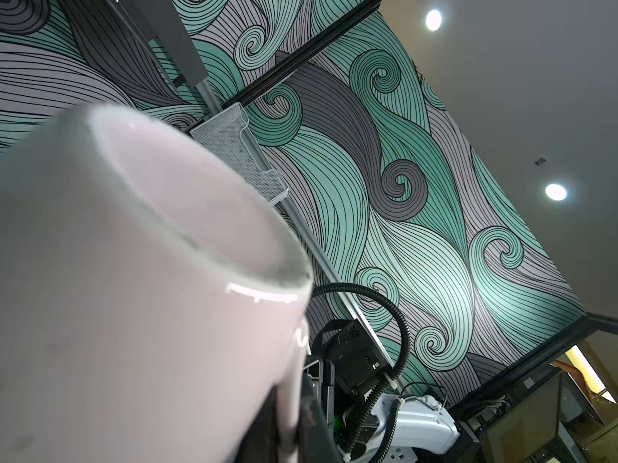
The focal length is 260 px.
[request] If I'm looking through this camera, how far away is the spot at column 34, row 119, in mm?
[reply] 443 mm
[request] Work out how far the spot at column 484, row 172 is from the camera's viewpoint. Measure in mm.
[reply] 804 mm
[request] The spot at column 266, row 82 is how far from the camera, in mm?
[reply] 773 mm
[request] Report the depth value at the spot at column 297, row 86. Measure in mm.
[reply] 798 mm
